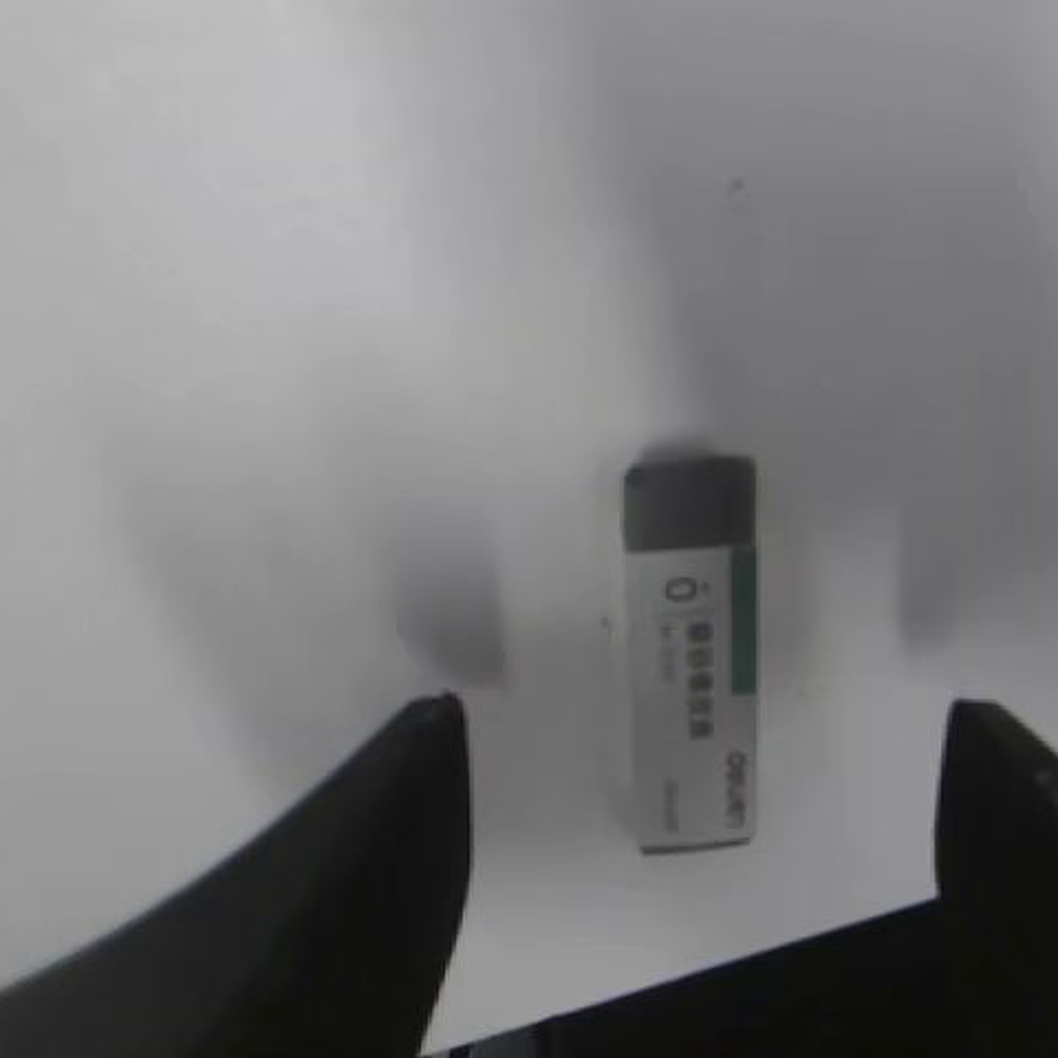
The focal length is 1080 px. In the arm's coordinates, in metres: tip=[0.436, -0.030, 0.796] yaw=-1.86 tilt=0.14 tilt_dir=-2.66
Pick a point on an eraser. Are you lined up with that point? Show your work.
Eraser: pixel (691, 649)
Going straight down, the gripper lands at: (688, 713)
Error right in the image ≈ 0.000 m
Error up in the image ≈ 0.009 m
Image right, in the arm's axes = (cos(yaw), sin(yaw)) = (cos(-1.86), sin(-1.86)) = (-0.285, -0.958)
Image up, in the arm's axes = (-sin(yaw), cos(yaw)) = (0.958, -0.285)
Move = error right × image right + error up × image up = 0.000 × (-0.285, -0.958) + 0.009 × (0.958, -0.285) = (0.009, -0.003) m
Target = tip + move = (0.436, -0.030) + (0.009, -0.003) = (0.445, -0.033) m
Distance to move = √(0.009² + (-0.003)²) = 0.009 m
Lined up (within 0.02 m)? 0.009 < 0.02, so yes
